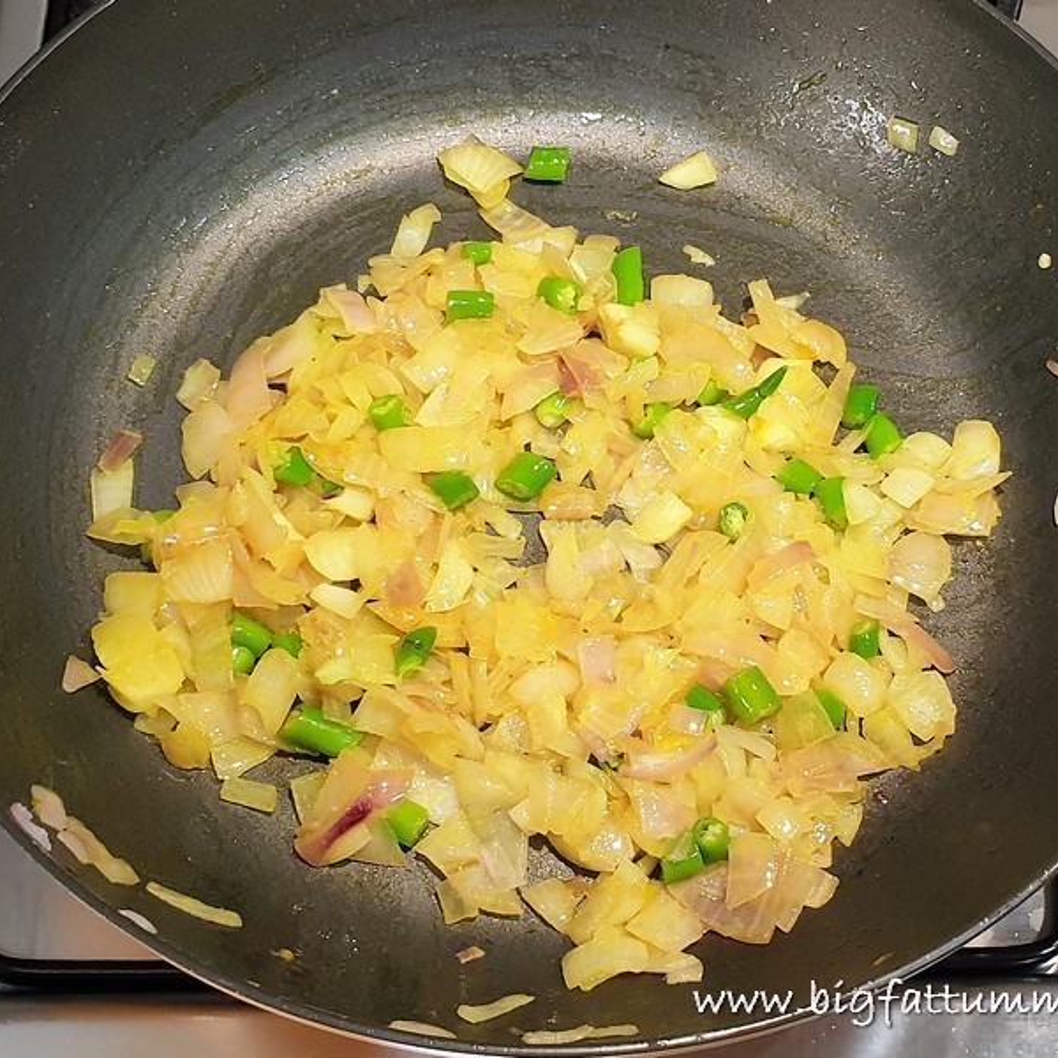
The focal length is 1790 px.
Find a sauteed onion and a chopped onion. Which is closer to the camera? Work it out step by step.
Sauteed onion: at (556, 586), depth ≈ 43.3 cm
Chopped onion: at (577, 1034), depth ≈ 38.0 cm
Comparison: 38.0 < 43.3
Closer: chopped onion
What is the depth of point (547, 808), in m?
0.407
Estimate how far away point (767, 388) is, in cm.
45.5
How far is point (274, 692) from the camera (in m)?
0.417
